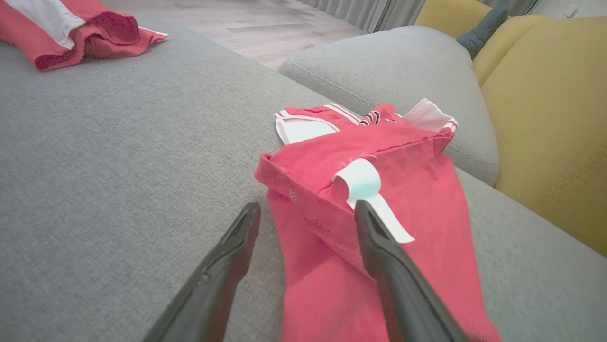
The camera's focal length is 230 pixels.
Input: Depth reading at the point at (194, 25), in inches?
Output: I'd estimate 58.5 inches.
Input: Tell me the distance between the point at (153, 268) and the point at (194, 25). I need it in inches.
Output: Best guess: 73.6 inches.
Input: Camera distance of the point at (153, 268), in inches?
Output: About 4.9 inches.
